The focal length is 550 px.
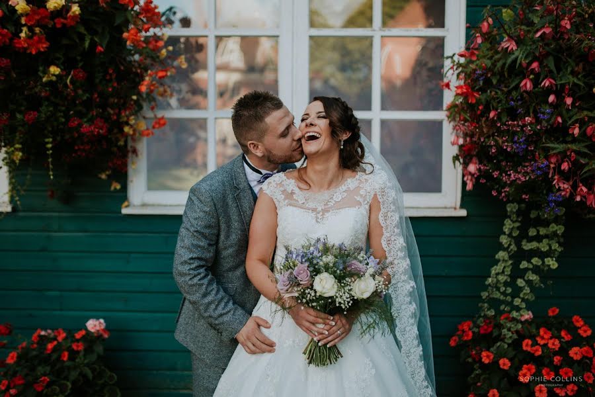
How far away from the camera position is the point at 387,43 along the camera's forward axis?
3.49 m

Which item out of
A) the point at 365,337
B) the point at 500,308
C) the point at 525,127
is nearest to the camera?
the point at 365,337

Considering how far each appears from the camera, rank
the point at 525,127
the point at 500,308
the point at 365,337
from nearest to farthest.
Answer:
the point at 365,337
the point at 525,127
the point at 500,308

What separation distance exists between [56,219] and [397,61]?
7.88ft

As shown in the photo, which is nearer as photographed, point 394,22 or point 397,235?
point 397,235

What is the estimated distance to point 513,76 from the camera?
2838 millimetres

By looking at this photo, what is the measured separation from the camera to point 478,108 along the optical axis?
9.54ft

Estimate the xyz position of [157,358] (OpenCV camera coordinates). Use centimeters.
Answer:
(-91, 104, 357)

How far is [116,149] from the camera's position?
325cm

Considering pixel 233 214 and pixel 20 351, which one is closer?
pixel 233 214

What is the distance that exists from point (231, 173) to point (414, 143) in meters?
1.46

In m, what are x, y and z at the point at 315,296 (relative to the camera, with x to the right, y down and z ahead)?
(0.07, 0.36, 2.01)

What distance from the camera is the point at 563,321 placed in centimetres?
325

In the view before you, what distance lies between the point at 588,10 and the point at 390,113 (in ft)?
3.98

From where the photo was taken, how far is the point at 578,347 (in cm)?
303

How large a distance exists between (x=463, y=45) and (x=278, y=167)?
150 centimetres

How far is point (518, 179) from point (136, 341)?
2521mm

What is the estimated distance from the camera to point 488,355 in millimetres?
3096

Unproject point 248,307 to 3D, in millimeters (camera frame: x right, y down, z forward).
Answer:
(-229, 505, 2551)

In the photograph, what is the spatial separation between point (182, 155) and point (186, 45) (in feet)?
2.31

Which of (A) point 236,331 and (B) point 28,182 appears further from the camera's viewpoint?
(B) point 28,182

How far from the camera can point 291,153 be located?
2562 millimetres

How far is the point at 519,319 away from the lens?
3.24m
